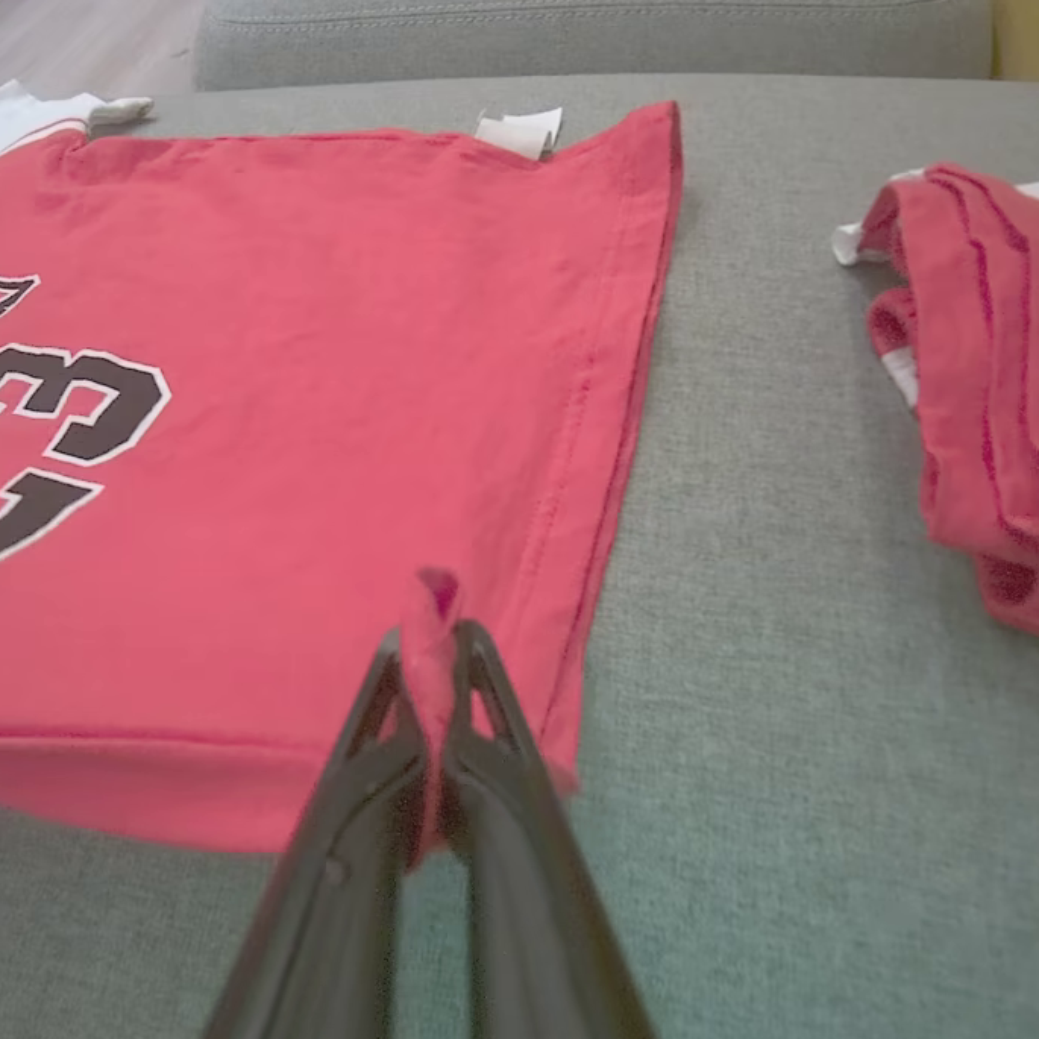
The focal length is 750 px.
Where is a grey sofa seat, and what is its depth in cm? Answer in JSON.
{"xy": [291, 29], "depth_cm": 51.1}
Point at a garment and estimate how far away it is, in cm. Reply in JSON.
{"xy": [55, 420], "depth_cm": 23.3}
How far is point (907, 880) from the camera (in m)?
0.15
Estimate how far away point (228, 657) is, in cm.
18.0
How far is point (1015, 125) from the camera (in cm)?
28.7
